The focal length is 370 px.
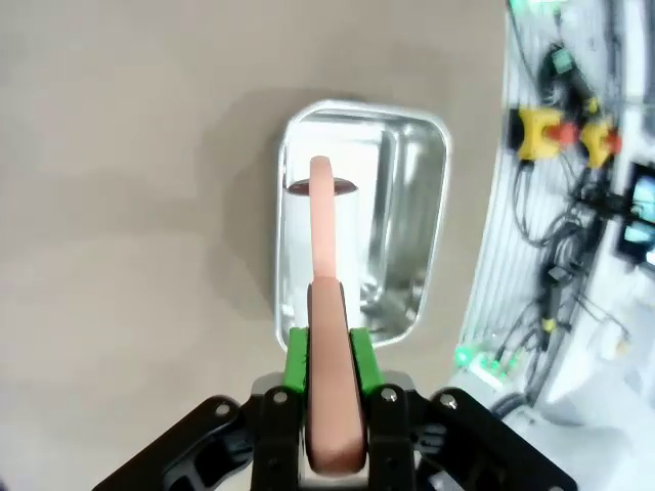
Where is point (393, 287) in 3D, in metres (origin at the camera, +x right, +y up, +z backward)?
(0.061, -0.033, -0.334)

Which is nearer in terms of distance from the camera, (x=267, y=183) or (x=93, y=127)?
(x=93, y=127)

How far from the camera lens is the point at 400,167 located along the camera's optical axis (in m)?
0.303

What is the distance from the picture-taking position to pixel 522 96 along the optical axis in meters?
0.528

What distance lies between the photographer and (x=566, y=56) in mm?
478

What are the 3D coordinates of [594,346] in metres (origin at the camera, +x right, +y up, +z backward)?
(0.810, -0.288, -0.896)

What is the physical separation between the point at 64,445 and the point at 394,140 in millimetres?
437

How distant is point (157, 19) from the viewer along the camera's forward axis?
0.197 metres

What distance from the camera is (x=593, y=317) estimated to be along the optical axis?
817 millimetres

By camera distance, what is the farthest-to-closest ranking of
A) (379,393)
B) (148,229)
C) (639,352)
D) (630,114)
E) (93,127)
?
(639,352)
(630,114)
(148,229)
(93,127)
(379,393)

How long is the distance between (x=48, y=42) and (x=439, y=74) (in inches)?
12.33

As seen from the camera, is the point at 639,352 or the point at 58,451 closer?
the point at 58,451

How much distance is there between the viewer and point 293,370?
12.7cm

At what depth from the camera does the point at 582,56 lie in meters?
0.557

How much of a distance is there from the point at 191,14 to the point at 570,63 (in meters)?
0.591

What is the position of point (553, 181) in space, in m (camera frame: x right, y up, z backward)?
(0.442, 0.136, -0.625)

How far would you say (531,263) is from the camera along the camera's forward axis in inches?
26.60

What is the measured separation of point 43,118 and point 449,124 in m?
0.333

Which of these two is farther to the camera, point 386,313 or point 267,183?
point 386,313

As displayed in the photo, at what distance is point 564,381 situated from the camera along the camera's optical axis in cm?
88.4

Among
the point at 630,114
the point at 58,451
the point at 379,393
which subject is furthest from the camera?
the point at 630,114

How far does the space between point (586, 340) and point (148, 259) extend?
108.7cm

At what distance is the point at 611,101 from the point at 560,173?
26.3cm
